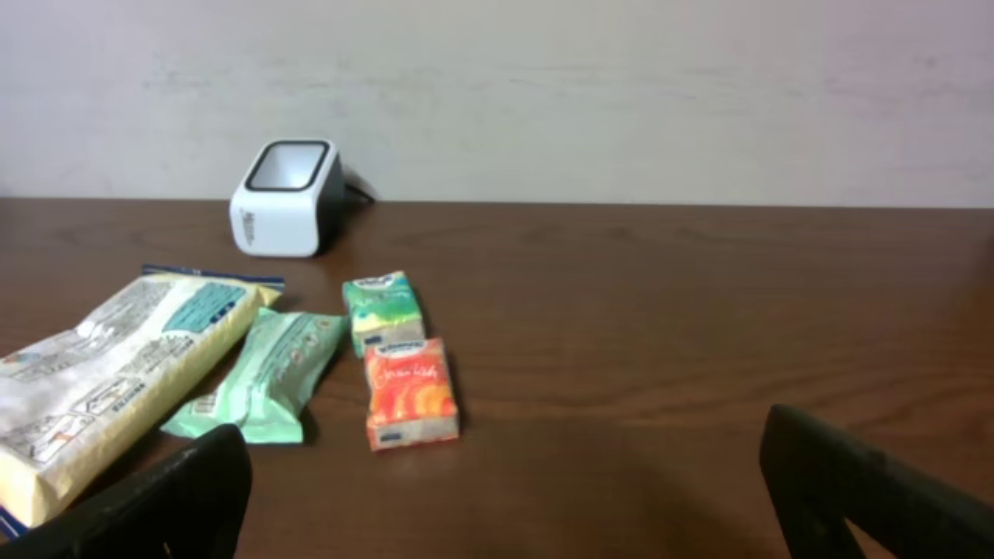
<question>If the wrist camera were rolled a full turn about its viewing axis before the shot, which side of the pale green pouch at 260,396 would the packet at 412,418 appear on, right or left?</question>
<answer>right</answer>
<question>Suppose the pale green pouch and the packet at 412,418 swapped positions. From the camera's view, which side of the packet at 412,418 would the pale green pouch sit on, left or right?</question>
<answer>right</answer>
